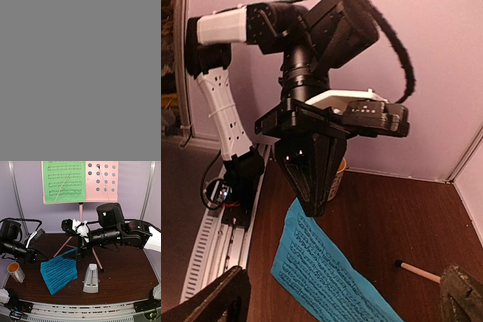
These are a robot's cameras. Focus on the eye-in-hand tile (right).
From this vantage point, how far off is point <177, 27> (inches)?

17.8 inches

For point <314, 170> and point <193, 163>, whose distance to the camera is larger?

point <193, 163>

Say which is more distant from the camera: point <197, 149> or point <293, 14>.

point <197, 149>

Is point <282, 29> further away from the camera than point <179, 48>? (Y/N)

N

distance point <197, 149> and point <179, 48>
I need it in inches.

12.4 inches

